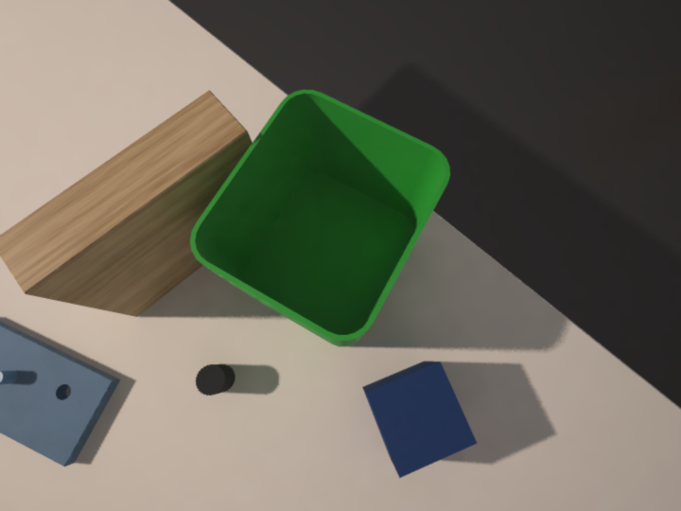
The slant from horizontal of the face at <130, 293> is 90°.
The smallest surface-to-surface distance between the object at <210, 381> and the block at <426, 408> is 112 millimetres.
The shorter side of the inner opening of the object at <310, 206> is 123 millimetres.
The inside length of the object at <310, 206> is 139 millimetres.
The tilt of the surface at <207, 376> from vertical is 90°.
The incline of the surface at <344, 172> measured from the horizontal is 90°.
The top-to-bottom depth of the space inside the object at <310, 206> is 119 millimetres.
